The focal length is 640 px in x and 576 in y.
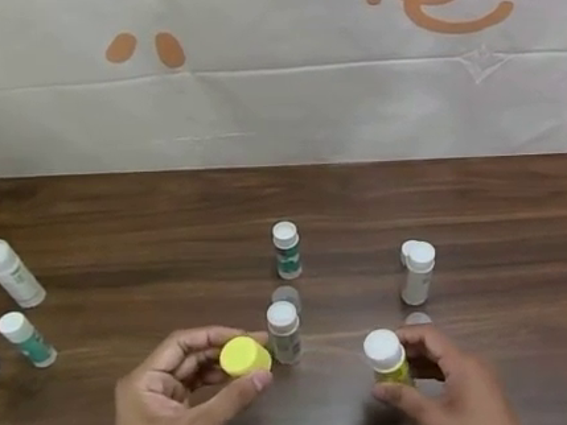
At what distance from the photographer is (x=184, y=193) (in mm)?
741

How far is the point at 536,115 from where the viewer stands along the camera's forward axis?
679 millimetres

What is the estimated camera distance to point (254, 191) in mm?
741

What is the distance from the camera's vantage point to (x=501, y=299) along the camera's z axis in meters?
0.63

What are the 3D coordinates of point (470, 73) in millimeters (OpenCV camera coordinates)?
(194, -160, 630)

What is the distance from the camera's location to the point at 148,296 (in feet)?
2.17

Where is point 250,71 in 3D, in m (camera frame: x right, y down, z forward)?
(-0.033, -0.154, 0.621)

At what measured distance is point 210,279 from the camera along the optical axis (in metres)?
0.67

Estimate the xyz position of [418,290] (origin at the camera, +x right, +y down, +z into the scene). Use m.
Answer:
(0.127, 0.080, 0.604)

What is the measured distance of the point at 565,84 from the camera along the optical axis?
64.2cm

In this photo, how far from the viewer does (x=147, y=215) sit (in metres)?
0.72

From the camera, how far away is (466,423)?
419mm
